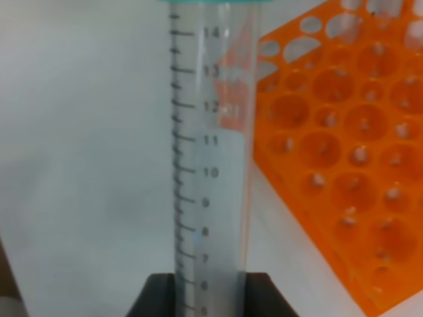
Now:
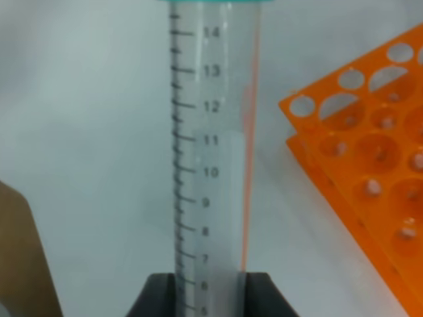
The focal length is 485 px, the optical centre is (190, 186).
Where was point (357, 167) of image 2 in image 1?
[273, 124]
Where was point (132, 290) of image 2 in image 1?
[79, 247]
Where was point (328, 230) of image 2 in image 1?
[253, 185]
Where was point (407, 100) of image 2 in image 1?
[316, 66]
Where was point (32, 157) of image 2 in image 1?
out of view
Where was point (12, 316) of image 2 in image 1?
out of view
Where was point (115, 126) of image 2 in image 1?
[58, 97]
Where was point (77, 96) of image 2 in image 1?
[20, 69]
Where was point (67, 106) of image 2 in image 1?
[11, 78]
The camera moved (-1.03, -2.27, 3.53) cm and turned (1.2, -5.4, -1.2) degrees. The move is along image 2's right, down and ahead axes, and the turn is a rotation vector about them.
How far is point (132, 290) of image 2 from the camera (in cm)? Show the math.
In image 1: (79, 247)
Lens distortion: small
With the camera's turn undone = (79, 247) rotated by (-1.2, 5.4, 1.2) degrees = (125, 254)
Disparity in y = 254 - 290 = -36 px
Pixels from centre = 254 - 186 = 68 px
Depth = (focal length * move down - pixels from centre * move ahead) / disparity = (485 * (-2.27) - 68 * 3.53) / (-36) = (-1100.95 - 240.04) / (-36) = -1340.99 / (-36) = 37.2 cm
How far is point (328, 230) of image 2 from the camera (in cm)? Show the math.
In image 1: (253, 185)
Lens distortion: small
With the camera's turn undone = (253, 185) rotated by (-1.2, 5.4, 1.2) degrees = (300, 197)
Disparity in y = 197 - 230 = -33 px
Pixels from centre = 197 - 186 = 11 px
Depth = (focal length * move down - pixels from centre * move ahead) / disparity = (485 * (-2.27) - 11 * 3.53) / (-33) = (-1100.95 - 38.83) / (-33) = -1139.78 / (-33) = 34.5 cm
